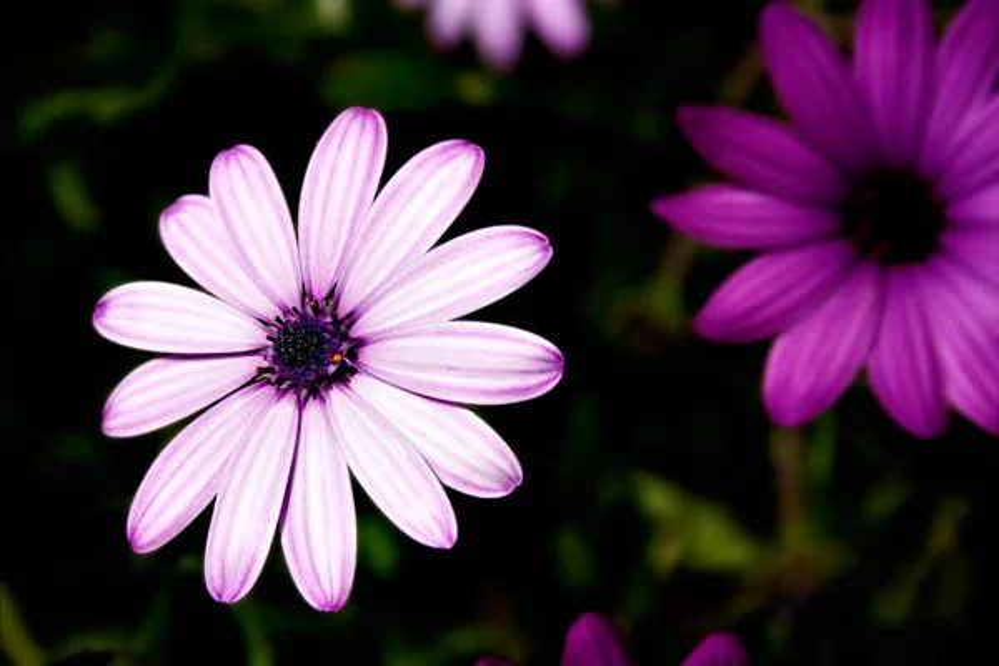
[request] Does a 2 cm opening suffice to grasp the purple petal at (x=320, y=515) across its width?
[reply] yes
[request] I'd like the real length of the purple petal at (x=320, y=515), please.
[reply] 2.4 cm
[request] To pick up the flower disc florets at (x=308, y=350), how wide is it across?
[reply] 1.1 cm
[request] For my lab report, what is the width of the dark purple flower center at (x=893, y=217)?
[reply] 1.3 cm
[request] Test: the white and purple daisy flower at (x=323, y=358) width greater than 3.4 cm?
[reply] yes
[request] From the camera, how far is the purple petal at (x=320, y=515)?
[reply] 19.4 cm
